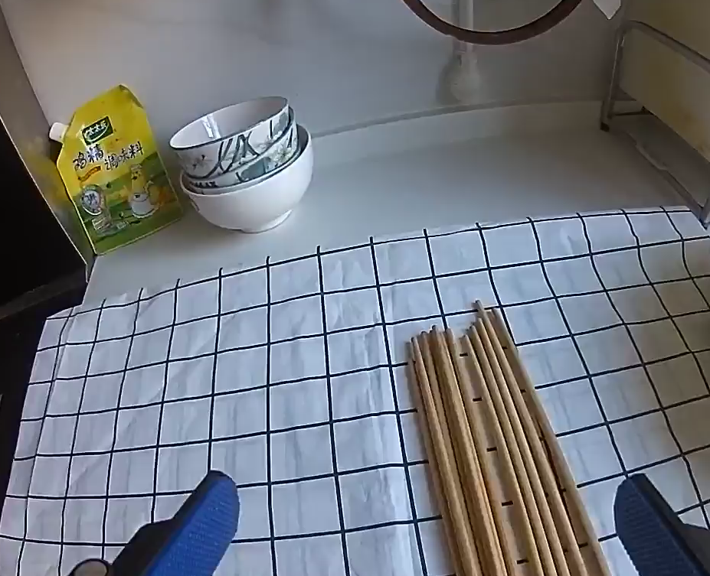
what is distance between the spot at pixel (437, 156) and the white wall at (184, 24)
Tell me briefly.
Just about 320 mm.

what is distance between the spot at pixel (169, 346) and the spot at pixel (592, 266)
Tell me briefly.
Just about 373 mm.

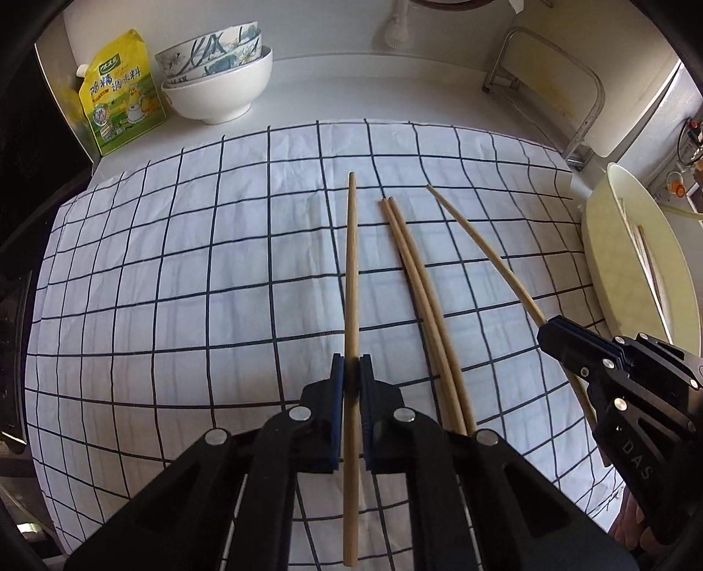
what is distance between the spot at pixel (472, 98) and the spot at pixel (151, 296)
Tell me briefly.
Just about 502 mm.

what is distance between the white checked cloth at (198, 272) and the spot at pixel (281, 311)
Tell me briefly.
Just about 72 mm.

